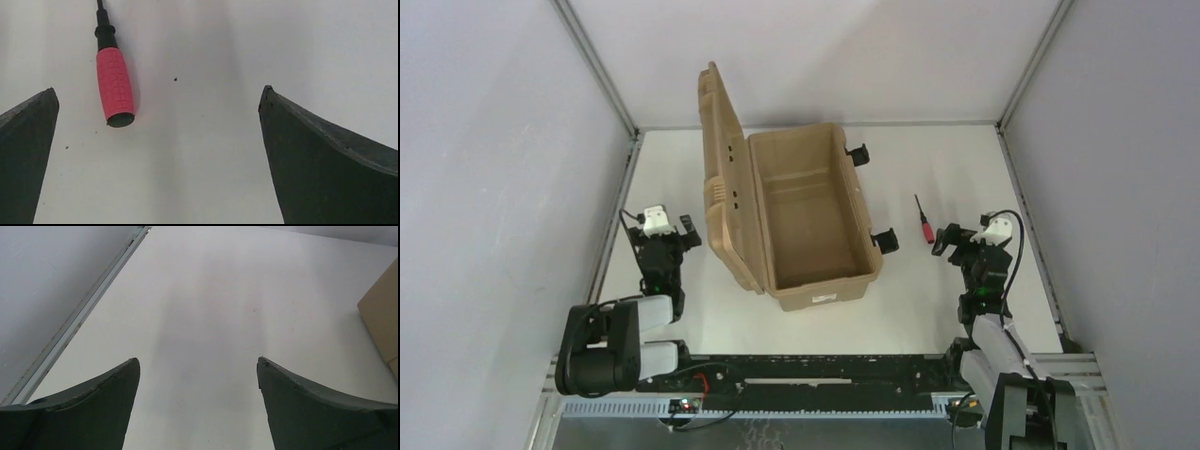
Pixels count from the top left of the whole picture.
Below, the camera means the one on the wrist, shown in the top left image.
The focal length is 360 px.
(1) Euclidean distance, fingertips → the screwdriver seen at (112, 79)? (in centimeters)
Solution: about 9.3 cm
